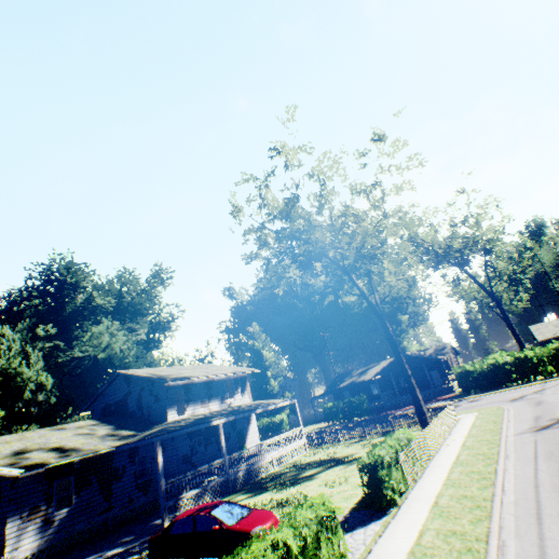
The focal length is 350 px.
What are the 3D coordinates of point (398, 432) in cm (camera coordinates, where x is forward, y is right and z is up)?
(1714, 581, -738)

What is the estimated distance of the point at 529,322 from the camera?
78661 mm

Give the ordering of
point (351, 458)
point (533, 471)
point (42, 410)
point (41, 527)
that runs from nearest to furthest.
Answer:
point (533, 471)
point (41, 527)
point (351, 458)
point (42, 410)

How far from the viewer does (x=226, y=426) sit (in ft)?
103

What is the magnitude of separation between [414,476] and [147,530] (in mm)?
14580

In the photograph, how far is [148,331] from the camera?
45.1 m

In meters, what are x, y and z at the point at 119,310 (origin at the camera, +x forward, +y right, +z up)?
(47.65, -21.64, -4.08)

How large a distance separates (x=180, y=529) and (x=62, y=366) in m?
36.3

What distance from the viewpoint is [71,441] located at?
73.2 ft

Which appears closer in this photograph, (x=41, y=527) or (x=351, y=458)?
(x=41, y=527)

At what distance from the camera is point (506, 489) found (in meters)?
11.9

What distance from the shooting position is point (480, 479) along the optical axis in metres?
13.0

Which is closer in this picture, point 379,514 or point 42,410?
point 379,514

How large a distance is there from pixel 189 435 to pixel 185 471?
94.0 inches

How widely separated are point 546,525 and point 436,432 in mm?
11910

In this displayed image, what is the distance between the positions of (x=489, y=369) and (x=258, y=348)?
3530 cm

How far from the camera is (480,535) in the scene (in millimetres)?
9202

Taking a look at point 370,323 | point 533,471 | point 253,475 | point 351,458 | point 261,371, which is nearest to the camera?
point 533,471

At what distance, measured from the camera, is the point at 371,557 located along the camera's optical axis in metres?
9.73

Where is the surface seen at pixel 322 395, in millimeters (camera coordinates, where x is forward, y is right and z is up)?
(62773, 7681, -20548)

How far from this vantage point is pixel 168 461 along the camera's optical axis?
84.6 ft

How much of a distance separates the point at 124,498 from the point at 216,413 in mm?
7531

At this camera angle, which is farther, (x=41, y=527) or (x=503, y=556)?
(x=41, y=527)
